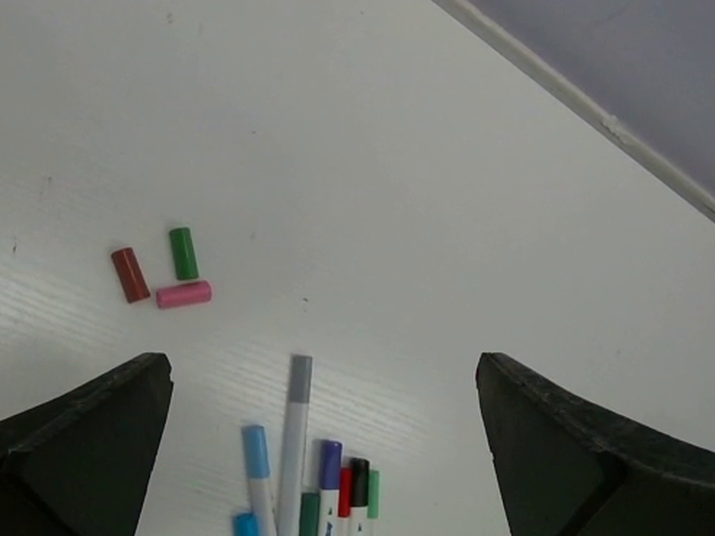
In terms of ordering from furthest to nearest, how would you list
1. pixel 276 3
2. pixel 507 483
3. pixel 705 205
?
pixel 705 205
pixel 276 3
pixel 507 483

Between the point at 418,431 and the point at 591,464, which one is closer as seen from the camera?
the point at 591,464

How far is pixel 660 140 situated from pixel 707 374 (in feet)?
0.811

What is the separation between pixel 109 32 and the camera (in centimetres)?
33.1

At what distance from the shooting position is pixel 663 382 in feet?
1.810

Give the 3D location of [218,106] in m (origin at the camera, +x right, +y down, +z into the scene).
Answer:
(-0.087, -0.101, 0.359)

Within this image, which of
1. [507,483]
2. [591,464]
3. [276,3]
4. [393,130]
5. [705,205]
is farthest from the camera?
[705,205]

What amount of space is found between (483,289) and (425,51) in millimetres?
191

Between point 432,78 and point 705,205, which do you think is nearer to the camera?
point 432,78

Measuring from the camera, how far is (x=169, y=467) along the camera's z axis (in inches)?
12.36

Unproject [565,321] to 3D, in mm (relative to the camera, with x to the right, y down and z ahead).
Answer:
(181, 47, 492)

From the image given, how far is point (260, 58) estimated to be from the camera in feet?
1.239

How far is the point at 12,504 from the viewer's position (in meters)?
0.078

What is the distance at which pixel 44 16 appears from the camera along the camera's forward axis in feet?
1.031

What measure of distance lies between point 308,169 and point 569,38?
0.270 meters

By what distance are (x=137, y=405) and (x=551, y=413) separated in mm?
88

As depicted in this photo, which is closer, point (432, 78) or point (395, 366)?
point (395, 366)

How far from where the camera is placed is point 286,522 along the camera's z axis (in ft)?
1.105

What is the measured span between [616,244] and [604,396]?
5.64 inches

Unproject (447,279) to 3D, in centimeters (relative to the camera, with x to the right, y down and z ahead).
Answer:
(6.8, 0.9, 43.2)

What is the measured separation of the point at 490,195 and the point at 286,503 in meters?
0.283

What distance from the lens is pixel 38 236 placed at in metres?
0.298

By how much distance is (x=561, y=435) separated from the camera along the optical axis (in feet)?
0.308
